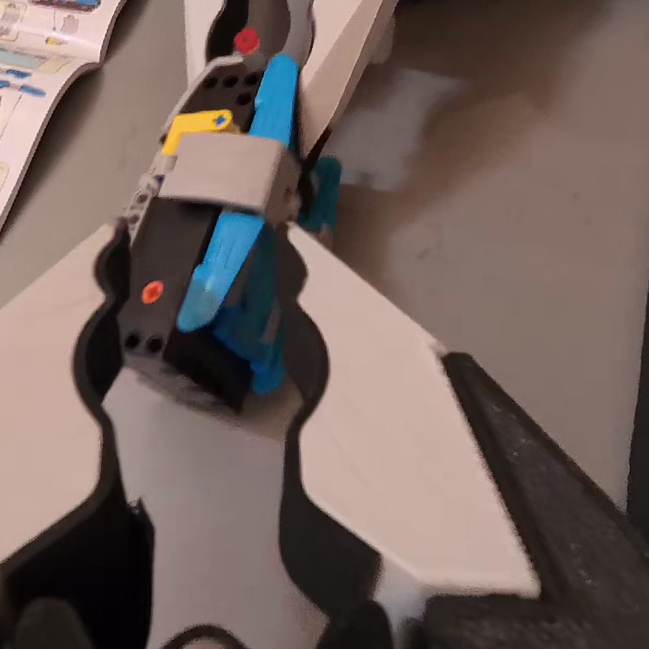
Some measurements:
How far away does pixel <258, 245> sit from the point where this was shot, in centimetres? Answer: 17.8 centimeters
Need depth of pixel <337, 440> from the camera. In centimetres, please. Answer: 8.2 centimeters
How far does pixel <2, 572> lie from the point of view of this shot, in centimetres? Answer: 6.0 centimeters
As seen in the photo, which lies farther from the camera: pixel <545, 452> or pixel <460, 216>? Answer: pixel <460, 216>
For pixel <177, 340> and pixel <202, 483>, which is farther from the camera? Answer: pixel <202, 483>
